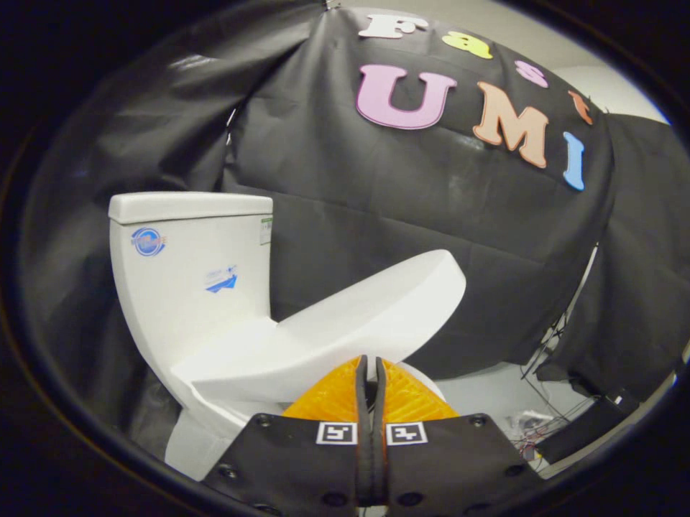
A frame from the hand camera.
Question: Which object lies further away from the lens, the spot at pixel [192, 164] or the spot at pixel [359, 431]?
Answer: The spot at pixel [192, 164]

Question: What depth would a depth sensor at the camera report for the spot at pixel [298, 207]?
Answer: About 67.6 centimetres

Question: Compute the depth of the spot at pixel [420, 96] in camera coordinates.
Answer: About 54.8 centimetres

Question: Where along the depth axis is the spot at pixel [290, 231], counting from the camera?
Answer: About 69.4 centimetres

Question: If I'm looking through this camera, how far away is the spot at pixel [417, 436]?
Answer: About 5.5 centimetres

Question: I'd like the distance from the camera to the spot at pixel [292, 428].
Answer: About 6.1 centimetres

